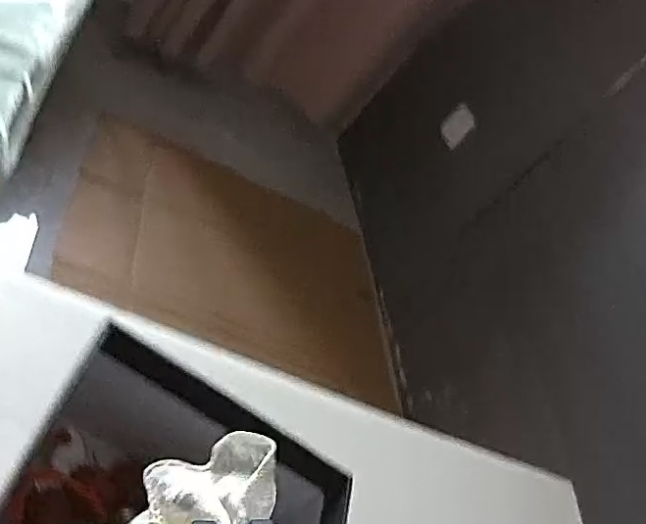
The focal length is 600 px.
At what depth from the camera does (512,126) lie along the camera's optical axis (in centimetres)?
118.5

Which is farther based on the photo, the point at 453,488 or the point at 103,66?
the point at 103,66

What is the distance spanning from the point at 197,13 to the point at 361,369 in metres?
0.916

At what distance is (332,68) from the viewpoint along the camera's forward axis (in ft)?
5.079

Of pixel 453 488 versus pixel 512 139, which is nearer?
pixel 453 488

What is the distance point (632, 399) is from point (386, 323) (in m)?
0.593

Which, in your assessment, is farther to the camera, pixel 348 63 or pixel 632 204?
pixel 348 63

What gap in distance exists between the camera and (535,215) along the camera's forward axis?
3.430 ft

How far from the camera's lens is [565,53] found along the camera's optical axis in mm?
1129

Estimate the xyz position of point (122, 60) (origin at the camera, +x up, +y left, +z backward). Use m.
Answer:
(0.511, 0.466, -1.365)

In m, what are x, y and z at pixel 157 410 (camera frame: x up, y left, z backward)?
(-0.049, 0.055, -0.191)

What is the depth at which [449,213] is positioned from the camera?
1.242 metres

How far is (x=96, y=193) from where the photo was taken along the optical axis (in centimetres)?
98.7

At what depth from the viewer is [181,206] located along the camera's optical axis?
1113 mm

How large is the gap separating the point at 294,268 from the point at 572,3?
0.852 m

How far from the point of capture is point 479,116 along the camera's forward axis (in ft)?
4.197

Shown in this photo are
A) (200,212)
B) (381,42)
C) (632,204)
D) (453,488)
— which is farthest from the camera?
(381,42)

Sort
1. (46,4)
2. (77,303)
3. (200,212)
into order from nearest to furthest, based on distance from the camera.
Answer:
1. (77,303)
2. (46,4)
3. (200,212)

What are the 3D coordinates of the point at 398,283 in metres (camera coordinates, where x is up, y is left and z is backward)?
(-0.043, -0.161, -1.284)

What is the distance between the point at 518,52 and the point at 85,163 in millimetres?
935

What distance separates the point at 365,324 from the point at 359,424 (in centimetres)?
91.5

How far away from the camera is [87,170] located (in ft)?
3.334

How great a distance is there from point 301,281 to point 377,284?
0.230 metres
